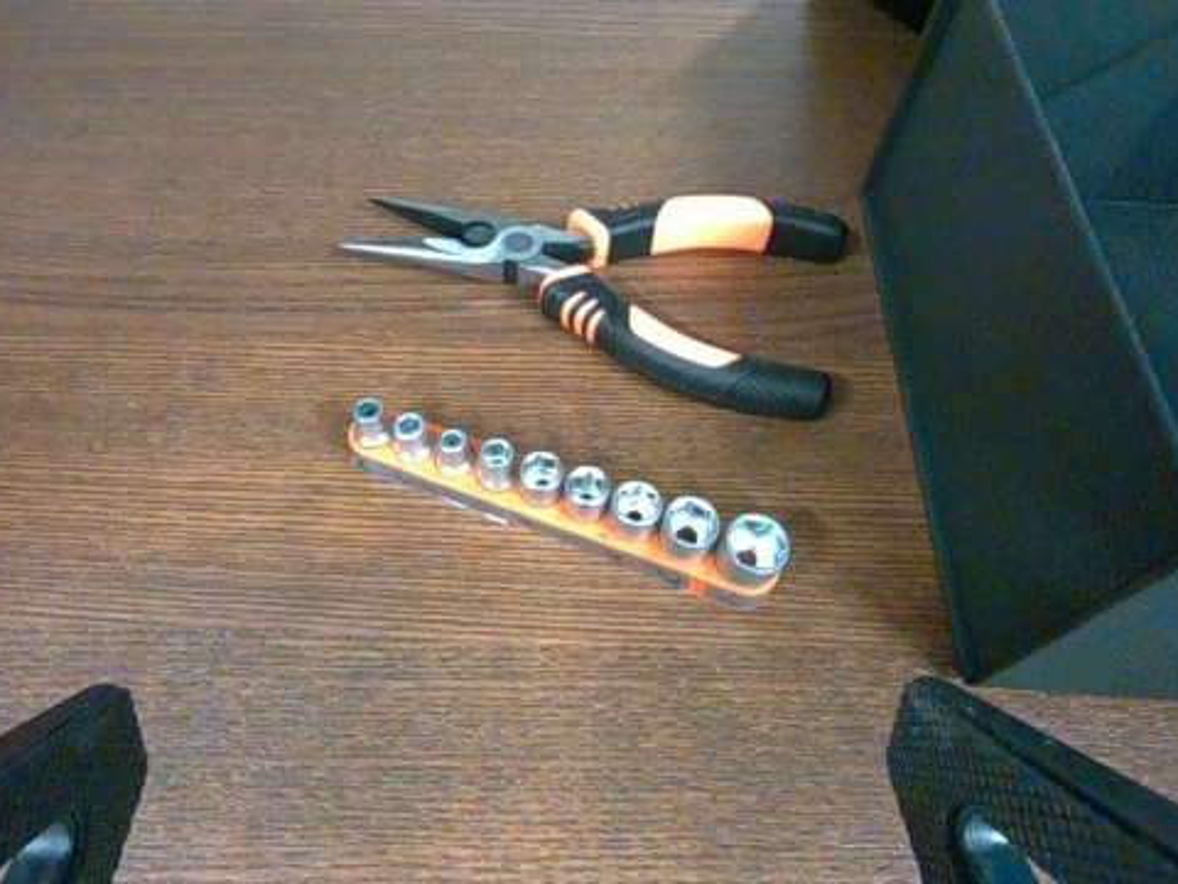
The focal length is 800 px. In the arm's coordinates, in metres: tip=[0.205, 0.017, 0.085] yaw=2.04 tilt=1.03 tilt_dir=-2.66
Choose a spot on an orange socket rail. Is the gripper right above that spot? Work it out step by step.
Orange socket rail: at (501, 504)
Going straight down, the gripper lands at: (524, 836)
Gap right in the image ~ -0.007 m
Gap up in the image ~ 0.080 m
Image right, in the arm's axes = (cos(yaw), sin(yaw)) = (cos(2.04), sin(2.04)) = (-0.452, 0.892)
Image up, in the arm's axes = (-sin(yaw), cos(yaw)) = (-0.892, -0.452)
Move = gap right * image right + gap up * image up = -0.007 * (-0.452, 0.892) + 0.080 * (-0.892, -0.452) = (-0.068, -0.042) m
Goal = tip + move = (0.205, 0.017) + (-0.068, -0.042) = (0.137, -0.025) m
Length of the move = sqrt((-0.068)**2 + (-0.042)**2) = 0.080 m
Lined up (within 0.02 m)? 0.080 >= 0.02, so no
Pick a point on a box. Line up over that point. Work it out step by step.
Box: at (1078, 320)
Going straight down, the gripper lands at: (524, 836)
Gap right in the image ~ 0.110 m
Gap up in the image ~ 0.083 m
Image right, in the arm's axes = (cos(yaw), sin(yaw)) = (cos(2.04), sin(2.04)) = (-0.452, 0.892)
Image up, in the arm's axes = (-sin(yaw), cos(yaw)) = (-0.892, -0.452)
Move = gap right * image right + gap up * image up = 0.110 * (-0.452, 0.892) + 0.083 * (-0.892, -0.452) = (-0.124, 0.061) m
Goal = tip + move = (0.205, 0.017) + (-0.124, 0.061) = (0.081, 0.078) m
Length of the move = sqrt((-0.124)**2 + 0.061**2) = 0.138 m
Already lined up (within 0.02 m)? 0.138 >= 0.02, so no
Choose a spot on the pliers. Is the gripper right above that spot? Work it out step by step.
Pliers: at (501, 249)
Going straight down, the gripper lands at: (524, 836)
Gap right in the image ~ -0.009 m
Gap up in the image ~ 0.173 m
Image right, in the arm's axes = (cos(yaw), sin(yaw)) = (cos(2.04), sin(2.04)) = (-0.452, 0.892)
Image up, in the arm's axes = (-sin(yaw), cos(yaw)) = (-0.892, -0.452)
Move = gap right * image right + gap up * image up = -0.009 * (-0.452, 0.892) + 0.173 * (-0.892, -0.452) = (-0.150, -0.086) m
Goal = tip + move = (0.205, 0.017) + (-0.150, -0.086) = (0.055, -0.069) m
Length of the move = sqrt((-0.150)**2 + (-0.086)**2) = 0.173 m
Lined up (within 0.02 m)? 0.173 >= 0.02, so no
